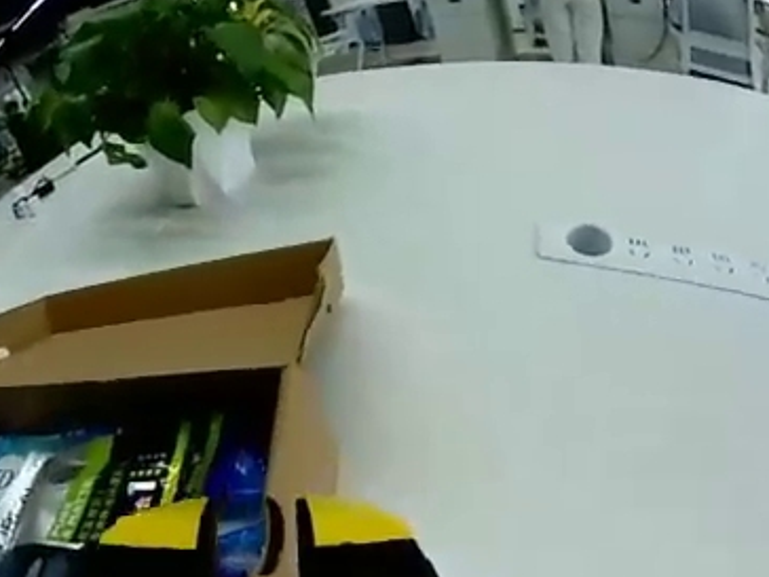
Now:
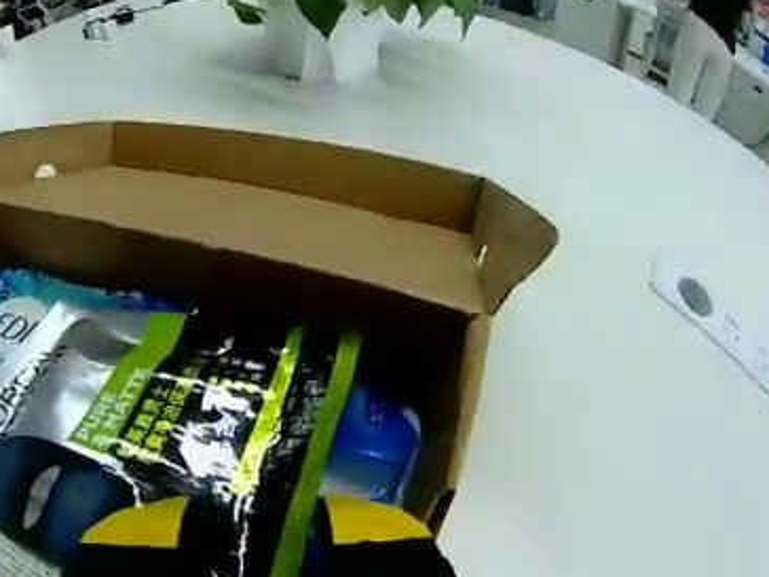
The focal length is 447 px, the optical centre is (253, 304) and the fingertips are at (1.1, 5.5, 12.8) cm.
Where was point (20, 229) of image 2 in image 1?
out of view
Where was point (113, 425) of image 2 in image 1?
[73, 522]
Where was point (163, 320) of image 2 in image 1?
[100, 442]
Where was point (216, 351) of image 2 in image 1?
[135, 453]
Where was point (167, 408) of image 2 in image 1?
[106, 501]
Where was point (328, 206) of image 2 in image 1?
[209, 314]
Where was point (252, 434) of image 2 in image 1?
[161, 500]
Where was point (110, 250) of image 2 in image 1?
[57, 402]
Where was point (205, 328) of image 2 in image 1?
[126, 440]
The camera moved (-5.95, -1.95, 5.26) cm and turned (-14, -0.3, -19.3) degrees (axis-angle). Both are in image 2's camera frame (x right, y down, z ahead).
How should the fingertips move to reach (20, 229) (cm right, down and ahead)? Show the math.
Same point in image 1: out of view, so can't triangulate
Depth by eye: about 22.7 cm
Right of the camera: about -13.3 cm
Down from the camera: about -4.3 cm
From the fingertips = (right, down, depth) - fingertips = (-13.3, -4.3, 22.7) - (1.1, 5.5, 12.8) = (-14.4, -9.8, 9.9) cm
Between the fingers? no
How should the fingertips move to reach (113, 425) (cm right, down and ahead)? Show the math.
Same point in image 1: (73, 522)
Lens distortion: too large to triangulate
Depth by eye: about 15.3 cm
Right of the camera: about -5.1 cm
Down from the camera: about 4.4 cm
From the fingertips = (right, down, depth) - fingertips = (-5.1, 4.4, 15.3) - (1.1, 5.5, 12.8) = (-6.2, -1.1, 2.5) cm
Between the fingers? no
